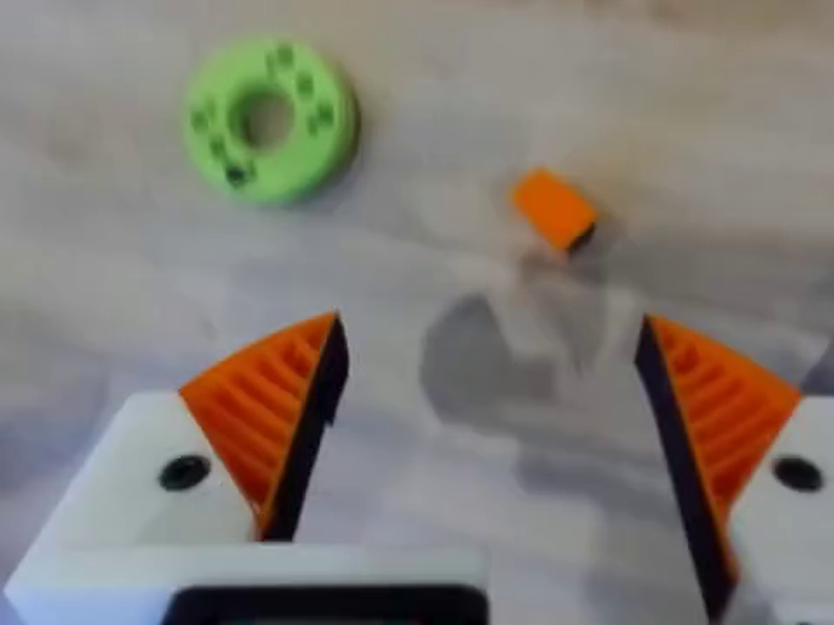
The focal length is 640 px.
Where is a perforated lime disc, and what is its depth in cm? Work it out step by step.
Location: (266, 172)
Opposite edges: (185, 120), (355, 120)
Apparent size = 355 - 185 = 170 px
Actual size: about 9.2 cm
Distance from the camera = focal length * actual size / apparent size = 640 * 9.2 / 170 = 34.6 cm
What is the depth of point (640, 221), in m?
0.32
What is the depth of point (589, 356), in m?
0.33
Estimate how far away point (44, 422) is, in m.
0.37
